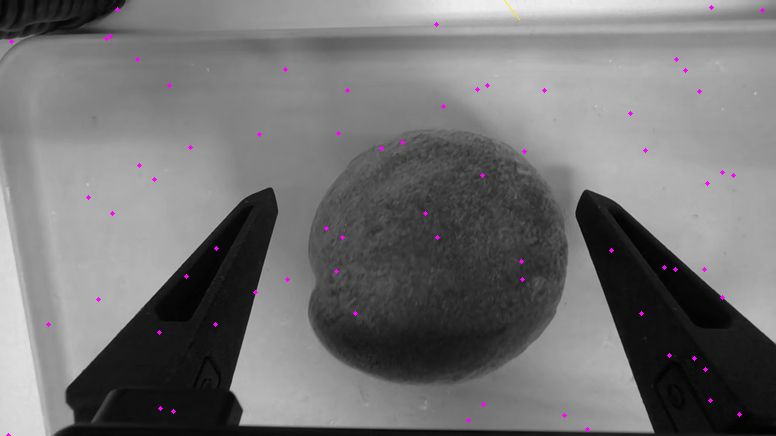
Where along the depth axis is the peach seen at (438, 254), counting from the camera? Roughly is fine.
approximately 78 mm
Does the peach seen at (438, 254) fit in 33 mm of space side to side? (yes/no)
no
